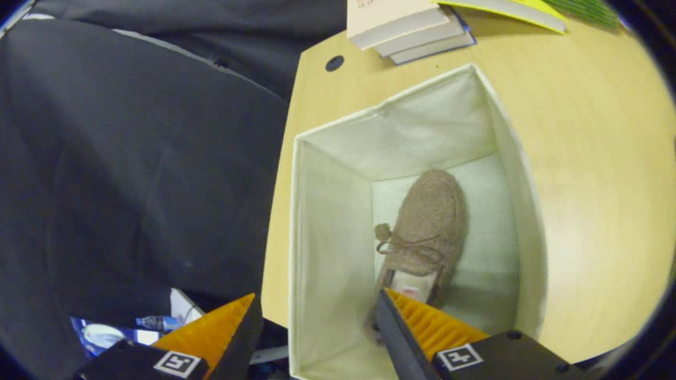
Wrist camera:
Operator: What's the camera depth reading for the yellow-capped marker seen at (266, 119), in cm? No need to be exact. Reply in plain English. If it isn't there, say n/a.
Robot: n/a
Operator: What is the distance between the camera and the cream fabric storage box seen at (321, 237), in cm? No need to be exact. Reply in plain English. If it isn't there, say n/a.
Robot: 26 cm.
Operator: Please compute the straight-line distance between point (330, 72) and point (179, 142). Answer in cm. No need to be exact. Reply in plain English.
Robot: That's roughly 53 cm.
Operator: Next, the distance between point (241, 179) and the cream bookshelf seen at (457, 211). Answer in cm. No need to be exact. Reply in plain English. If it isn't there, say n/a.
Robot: n/a
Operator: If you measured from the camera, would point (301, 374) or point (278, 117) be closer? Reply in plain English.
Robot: Point (301, 374), it seems.
